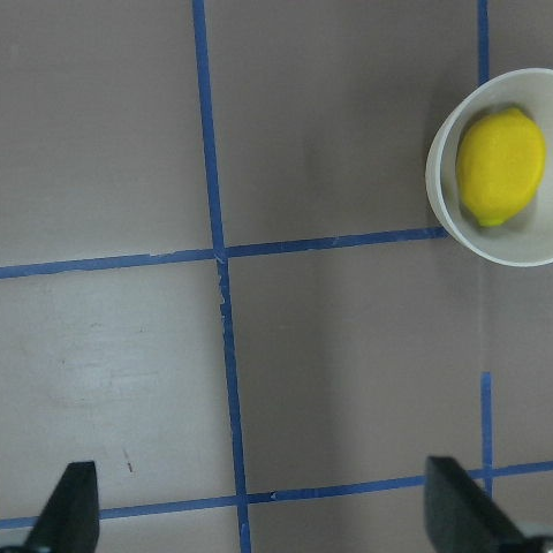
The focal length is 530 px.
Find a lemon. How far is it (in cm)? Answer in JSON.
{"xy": [501, 158], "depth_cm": 41.8}
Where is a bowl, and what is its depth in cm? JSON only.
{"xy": [542, 235], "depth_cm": 44.9}
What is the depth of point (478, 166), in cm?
42.5
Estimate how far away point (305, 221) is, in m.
0.48
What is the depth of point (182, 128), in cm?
46.0
